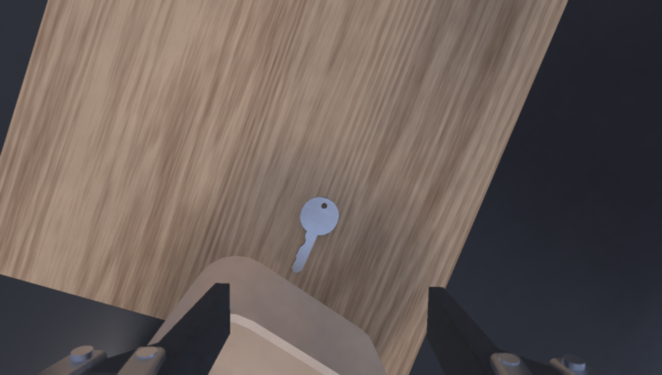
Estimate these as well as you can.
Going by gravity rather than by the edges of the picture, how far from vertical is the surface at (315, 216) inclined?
Around 90 deg.
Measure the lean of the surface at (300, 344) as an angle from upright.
Around 0 deg.
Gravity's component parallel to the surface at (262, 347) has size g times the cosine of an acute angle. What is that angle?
Around 90 deg.
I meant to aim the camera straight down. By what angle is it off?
Around 12 deg.
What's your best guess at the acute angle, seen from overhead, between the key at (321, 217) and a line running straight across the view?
Around 75 deg.
